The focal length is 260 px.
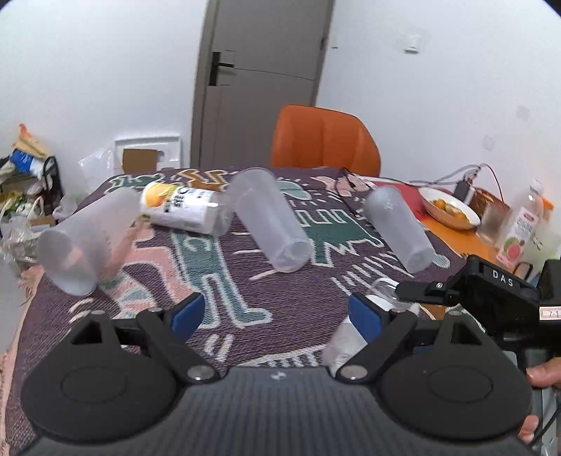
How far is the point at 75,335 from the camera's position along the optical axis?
0.218 feet

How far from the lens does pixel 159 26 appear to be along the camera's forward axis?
108.7 centimetres

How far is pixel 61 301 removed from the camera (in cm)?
21.1

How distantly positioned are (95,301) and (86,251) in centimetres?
6.1

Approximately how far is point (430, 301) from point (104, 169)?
1668mm

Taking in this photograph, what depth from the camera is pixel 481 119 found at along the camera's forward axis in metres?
0.702

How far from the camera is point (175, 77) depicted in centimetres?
132.9

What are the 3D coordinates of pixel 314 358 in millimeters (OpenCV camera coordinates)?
(35, 119, 231)

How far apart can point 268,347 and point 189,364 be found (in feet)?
0.608

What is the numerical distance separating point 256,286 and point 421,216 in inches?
19.44

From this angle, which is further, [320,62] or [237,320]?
[320,62]

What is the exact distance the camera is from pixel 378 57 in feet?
3.670

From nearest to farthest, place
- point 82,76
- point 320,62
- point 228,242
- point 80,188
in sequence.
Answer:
point 228,242 → point 82,76 → point 80,188 → point 320,62

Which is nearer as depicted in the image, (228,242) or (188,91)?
(228,242)

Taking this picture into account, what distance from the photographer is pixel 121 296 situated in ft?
0.803

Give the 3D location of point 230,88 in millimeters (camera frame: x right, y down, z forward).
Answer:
(-314, -951, 1493)

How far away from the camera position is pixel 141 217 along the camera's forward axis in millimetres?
355

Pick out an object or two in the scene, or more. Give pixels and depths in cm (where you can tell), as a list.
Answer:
- patterned tablecloth (245, 281): 30.4 cm
- orange chair (324, 140): 94.5 cm
- printed cup (186, 207): 32.8 cm
- juice bottle (522, 228)
- glass (494, 221)
